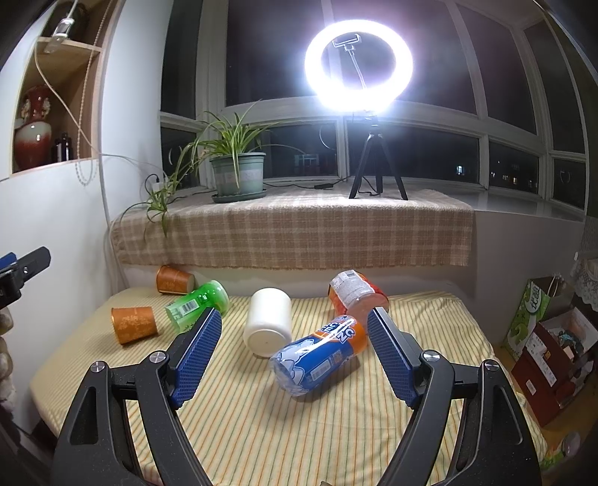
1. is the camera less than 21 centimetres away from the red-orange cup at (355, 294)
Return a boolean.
False
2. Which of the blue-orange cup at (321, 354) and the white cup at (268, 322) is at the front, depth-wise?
The blue-orange cup
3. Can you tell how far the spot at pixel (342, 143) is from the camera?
About 106.4 centimetres
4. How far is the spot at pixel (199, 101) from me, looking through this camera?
About 100.3 centimetres
